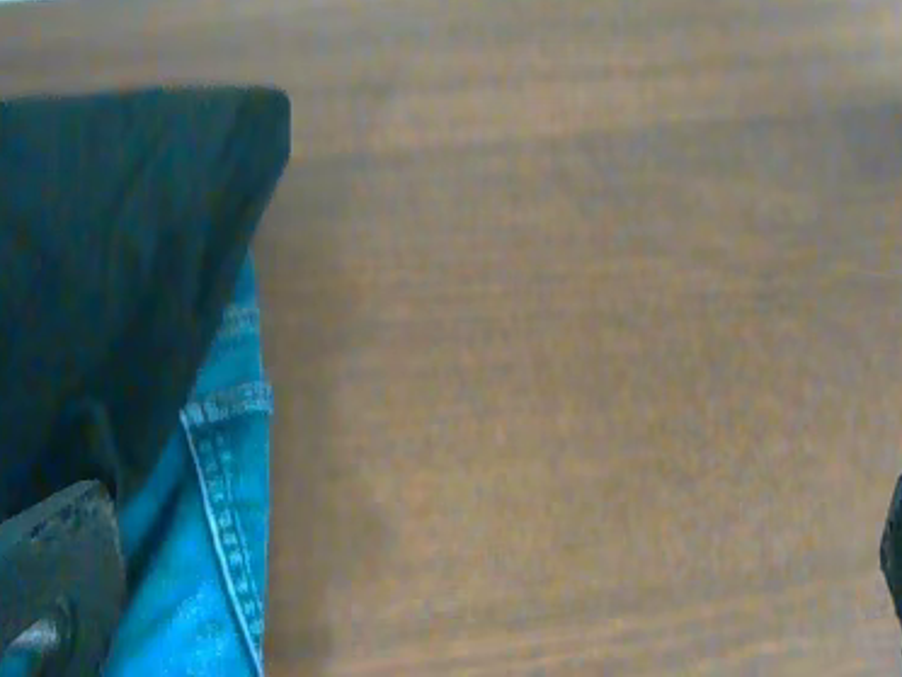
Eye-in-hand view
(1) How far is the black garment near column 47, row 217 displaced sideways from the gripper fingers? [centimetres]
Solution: 18.1 centimetres to the left
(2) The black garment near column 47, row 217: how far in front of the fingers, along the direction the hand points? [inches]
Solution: about 8.2 inches
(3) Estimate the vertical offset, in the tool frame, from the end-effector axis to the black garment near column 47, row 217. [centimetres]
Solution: 5.4 centimetres down
